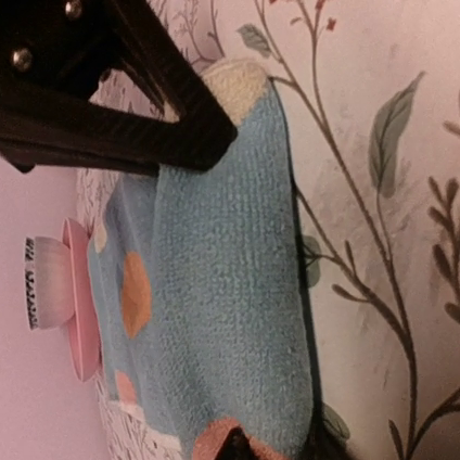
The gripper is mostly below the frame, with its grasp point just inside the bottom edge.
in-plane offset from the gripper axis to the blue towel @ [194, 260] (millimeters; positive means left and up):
[20, 49]
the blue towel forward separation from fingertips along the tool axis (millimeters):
15
